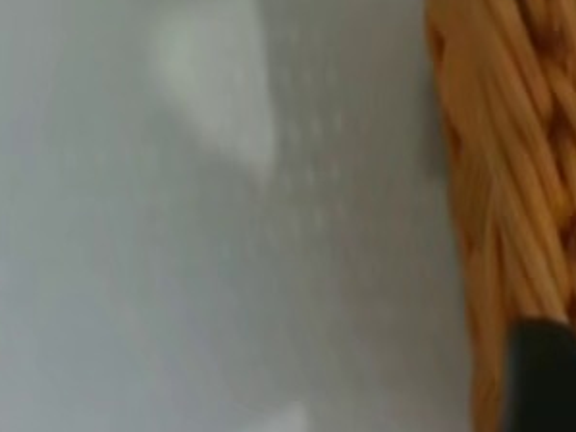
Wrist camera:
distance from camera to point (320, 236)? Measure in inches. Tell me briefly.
Approximately 10.1 in.
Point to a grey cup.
I can't spot any grey cup.
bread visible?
No
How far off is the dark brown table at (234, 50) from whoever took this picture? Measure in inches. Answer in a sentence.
I can't see the dark brown table here.
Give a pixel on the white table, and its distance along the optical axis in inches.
(14, 145), 9.4 in
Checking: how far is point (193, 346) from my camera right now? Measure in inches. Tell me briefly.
Roughly 9.9 in from the viewpoint.
